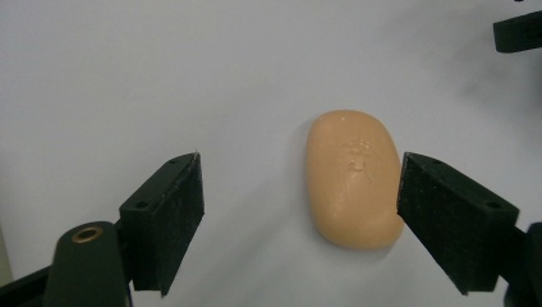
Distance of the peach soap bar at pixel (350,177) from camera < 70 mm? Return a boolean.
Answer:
False
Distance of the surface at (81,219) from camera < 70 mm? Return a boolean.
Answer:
False
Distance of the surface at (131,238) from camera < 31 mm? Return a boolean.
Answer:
False
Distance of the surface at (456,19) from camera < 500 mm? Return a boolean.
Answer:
True
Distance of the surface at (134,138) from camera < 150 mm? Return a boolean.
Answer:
False
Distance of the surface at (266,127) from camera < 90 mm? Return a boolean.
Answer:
False
